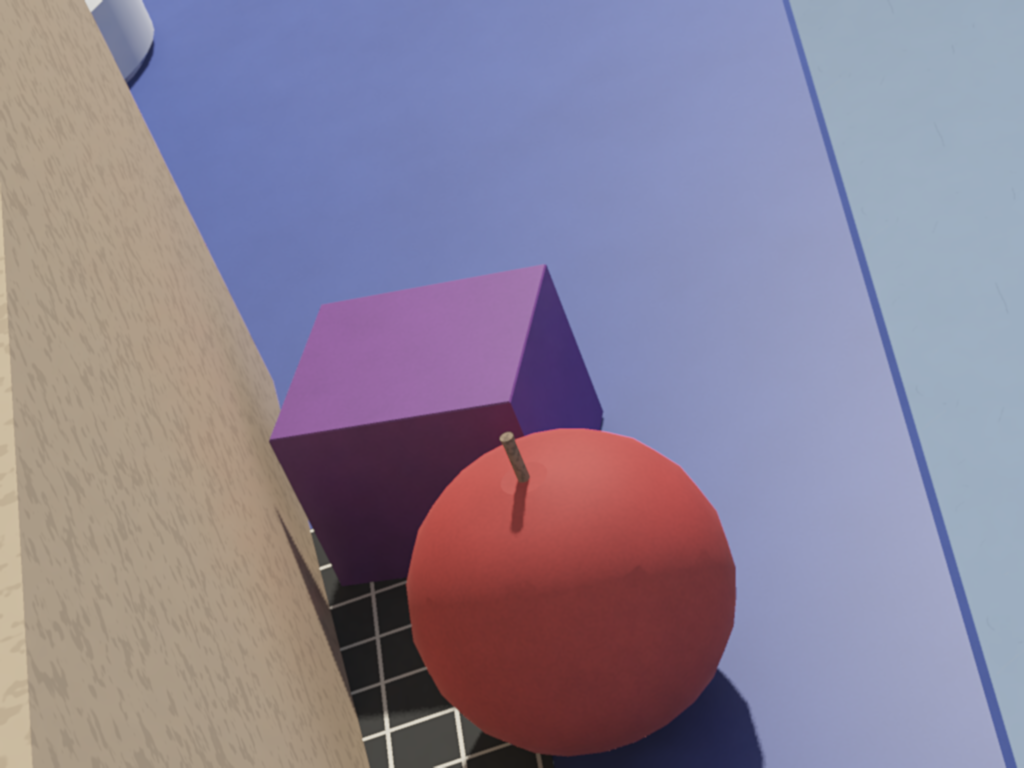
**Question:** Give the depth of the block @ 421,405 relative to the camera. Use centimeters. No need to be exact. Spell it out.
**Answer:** forty-six centimetres

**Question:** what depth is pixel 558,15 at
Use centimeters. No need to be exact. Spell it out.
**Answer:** sixty-eight centimetres

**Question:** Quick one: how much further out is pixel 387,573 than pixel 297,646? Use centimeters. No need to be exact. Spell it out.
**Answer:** seven centimetres

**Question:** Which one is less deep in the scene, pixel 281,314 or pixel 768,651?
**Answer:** pixel 768,651

